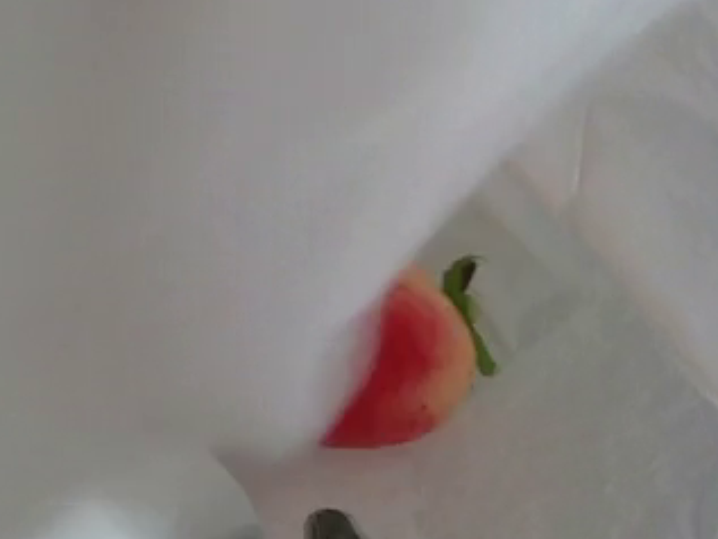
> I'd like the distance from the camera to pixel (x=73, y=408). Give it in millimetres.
around 147 millimetres
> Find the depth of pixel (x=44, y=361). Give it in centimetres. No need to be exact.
around 15 centimetres
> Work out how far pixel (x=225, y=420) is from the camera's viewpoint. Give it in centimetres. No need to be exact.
around 16 centimetres
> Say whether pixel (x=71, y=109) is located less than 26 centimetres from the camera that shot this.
yes
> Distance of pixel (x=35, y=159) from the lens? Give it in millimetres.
around 142 millimetres
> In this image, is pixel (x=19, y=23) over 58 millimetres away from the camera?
yes
